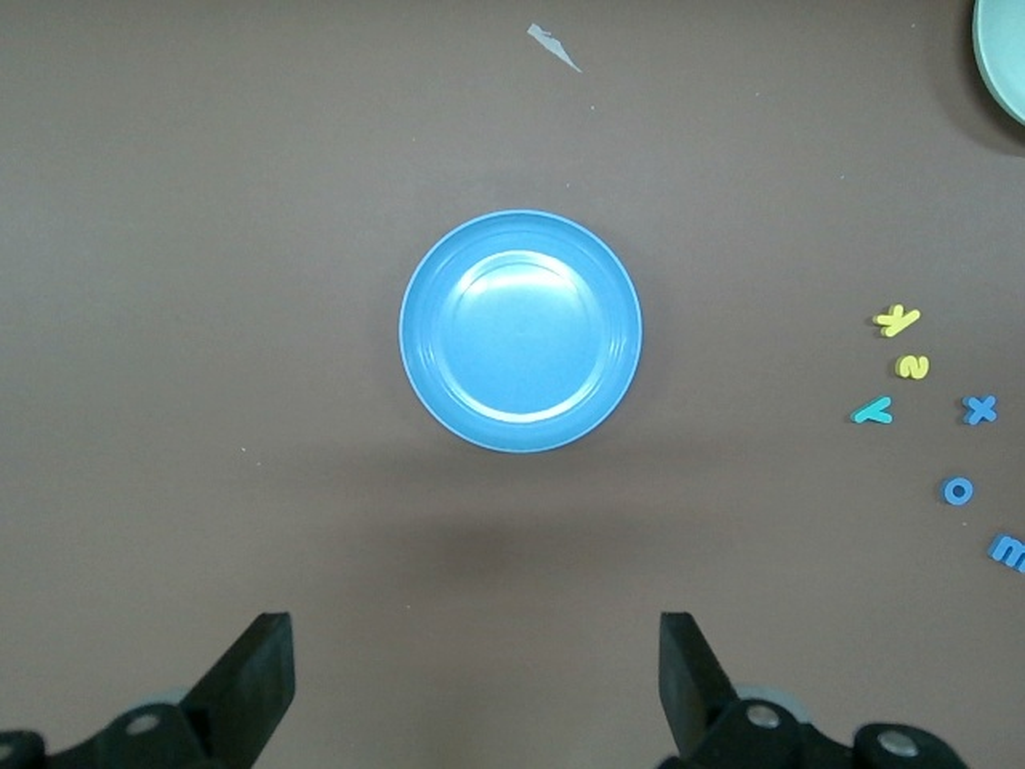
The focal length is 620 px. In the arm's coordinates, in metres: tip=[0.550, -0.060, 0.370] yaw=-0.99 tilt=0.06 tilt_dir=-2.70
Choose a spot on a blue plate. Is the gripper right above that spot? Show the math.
Blue plate: pixel (521, 308)
Spot straight below the gripper: (509, 402)
Offset right in the image ≈ 0.012 m
Offset up in the image ≈ 0.078 m
Image right, in the arm's axes = (cos(yaw), sin(yaw)) = (cos(-0.99), sin(-0.99)) = (0.549, -0.836)
Image up, in the arm's axes = (-sin(yaw), cos(yaw)) = (0.836, 0.549)
Move = offset right × image right + offset up × image up = 0.012 × (0.549, -0.836) + 0.078 × (0.836, 0.549) = (0.072, 0.033) m
Goal = tip + move = (0.550, -0.060) + (0.072, 0.033) = (0.622, -0.027) m
Length of the move = √(0.072² + 0.033²) = 0.079 m
Lined up (within 0.02 m)? 0.079 ≥ 0.02, so no
